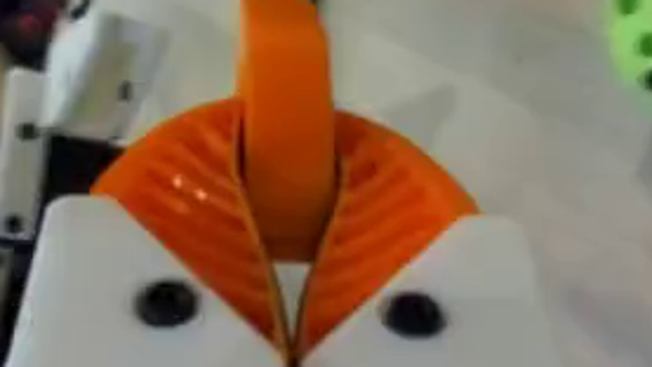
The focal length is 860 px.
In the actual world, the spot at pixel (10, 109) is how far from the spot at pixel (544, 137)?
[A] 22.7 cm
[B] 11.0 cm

A

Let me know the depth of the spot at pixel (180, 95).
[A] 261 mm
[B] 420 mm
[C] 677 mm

C

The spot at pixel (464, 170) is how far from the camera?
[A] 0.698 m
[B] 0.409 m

B

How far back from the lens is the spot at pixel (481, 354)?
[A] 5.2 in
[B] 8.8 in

A

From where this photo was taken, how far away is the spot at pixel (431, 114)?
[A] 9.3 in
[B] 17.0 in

B

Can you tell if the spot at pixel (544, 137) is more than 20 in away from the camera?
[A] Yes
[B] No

B

